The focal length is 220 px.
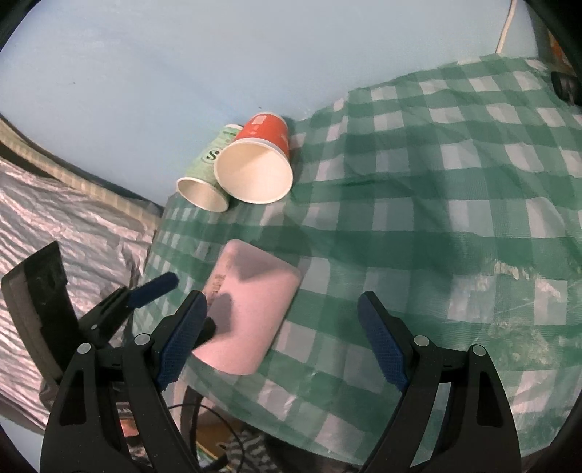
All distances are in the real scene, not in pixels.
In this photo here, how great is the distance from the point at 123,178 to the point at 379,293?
0.720 meters

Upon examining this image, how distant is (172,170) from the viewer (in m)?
0.496

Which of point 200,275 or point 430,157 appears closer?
point 430,157

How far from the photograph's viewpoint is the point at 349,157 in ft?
0.710

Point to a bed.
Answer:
[65, 239]

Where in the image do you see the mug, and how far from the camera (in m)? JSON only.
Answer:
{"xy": [251, 312], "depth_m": 0.155}

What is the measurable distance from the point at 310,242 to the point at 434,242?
0.111 metres

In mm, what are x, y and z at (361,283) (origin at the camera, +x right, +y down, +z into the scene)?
(60, 35, 161)

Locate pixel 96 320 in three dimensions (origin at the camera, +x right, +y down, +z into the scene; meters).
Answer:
(-0.159, 0.072, 0.134)

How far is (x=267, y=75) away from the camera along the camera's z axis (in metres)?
0.253

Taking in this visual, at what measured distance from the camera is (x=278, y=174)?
0.859ft

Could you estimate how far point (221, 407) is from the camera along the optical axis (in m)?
0.190

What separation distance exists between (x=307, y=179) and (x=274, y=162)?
5.5cm

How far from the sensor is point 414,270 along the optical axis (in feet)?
0.450

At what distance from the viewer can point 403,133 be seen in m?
0.183

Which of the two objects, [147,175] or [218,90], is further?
[147,175]

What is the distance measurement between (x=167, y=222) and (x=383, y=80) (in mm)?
543

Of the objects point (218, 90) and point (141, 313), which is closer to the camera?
point (218, 90)

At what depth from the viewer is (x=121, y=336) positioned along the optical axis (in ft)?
1.570
